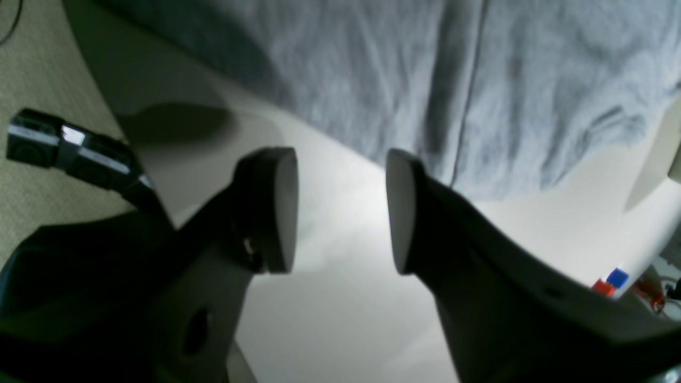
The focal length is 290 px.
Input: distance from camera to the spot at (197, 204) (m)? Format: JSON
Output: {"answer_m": 0.129}
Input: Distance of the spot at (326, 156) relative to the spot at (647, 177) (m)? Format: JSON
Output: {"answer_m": 0.597}
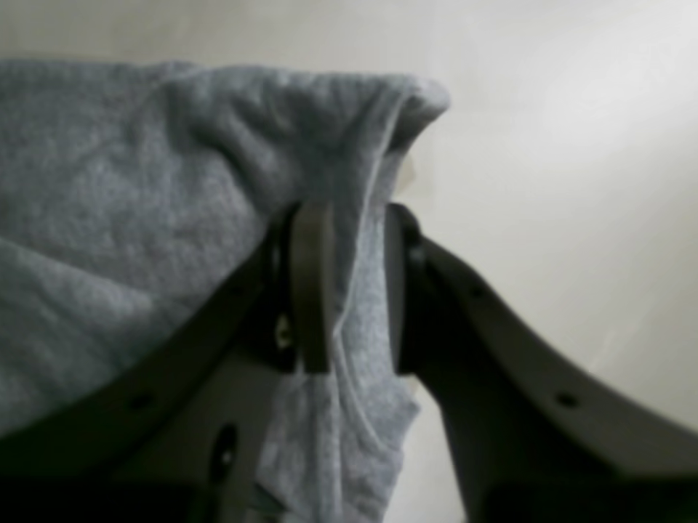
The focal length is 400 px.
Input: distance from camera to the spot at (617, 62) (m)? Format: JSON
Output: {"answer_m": 0.180}
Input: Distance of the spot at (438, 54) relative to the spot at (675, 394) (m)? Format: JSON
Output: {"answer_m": 0.201}
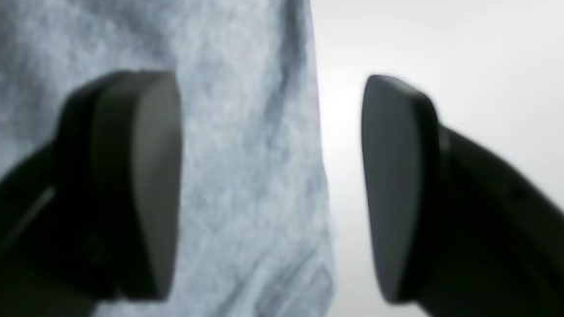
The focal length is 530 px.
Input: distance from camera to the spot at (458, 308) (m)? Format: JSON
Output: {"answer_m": 0.085}
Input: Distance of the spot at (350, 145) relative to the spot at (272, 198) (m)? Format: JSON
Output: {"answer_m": 0.060}
